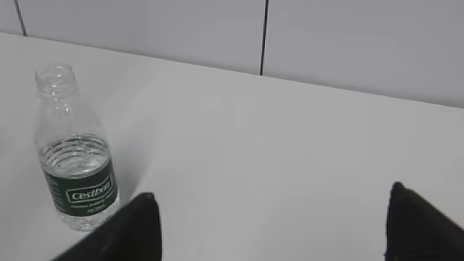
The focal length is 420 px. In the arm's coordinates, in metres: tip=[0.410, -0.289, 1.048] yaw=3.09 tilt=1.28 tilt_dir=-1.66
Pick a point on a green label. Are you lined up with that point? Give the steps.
Green label: pixel (80, 197)
Going straight down, the gripper lands: below the picture
Error right in the picture ~ -0.154 m
Error up in the picture ~ 0.189 m
Picture right, in the arm's axes = (cos(yaw), sin(yaw)) = (cos(3.09), sin(3.09)) = (-0.999, 0.052)
Picture up, in the arm's axes = (-sin(yaw), cos(yaw)) = (-0.052, -0.999)
Move = error right * picture right + error up * picture up = -0.154 * (-0.999, 0.052) + 0.189 * (-0.052, -0.999) = (0.144, -0.197) m
Goal = tip + move = (0.410, -0.289) + (0.144, -0.197) = (0.554, -0.486) m
Distance to move = sqrt(0.144**2 + (-0.197)**2) = 0.244 m
Lined up (within 0.02 m)? 0.244 >= 0.02, so no
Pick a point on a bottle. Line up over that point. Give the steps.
Bottle: pixel (70, 138)
Going straight down, the gripper lands: below the picture
Error right in the picture ~ -0.154 m
Error up in the picture ~ 0.201 m
Picture right, in the arm's axes = (cos(yaw), sin(yaw)) = (cos(3.09), sin(3.09)) = (-0.999, 0.052)
Picture up, in the arm's axes = (-sin(yaw), cos(yaw)) = (-0.052, -0.999)
Move = error right * picture right + error up * picture up = -0.154 * (-0.999, 0.052) + 0.201 * (-0.052, -0.999) = (0.143, -0.209) m
Goal = tip + move = (0.410, -0.289) + (0.143, -0.209) = (0.553, -0.498) m
Distance to move = sqrt(0.143**2 + (-0.209)**2) = 0.253 m
Already lined up (within 0.02 m)? 0.253 >= 0.02, so no
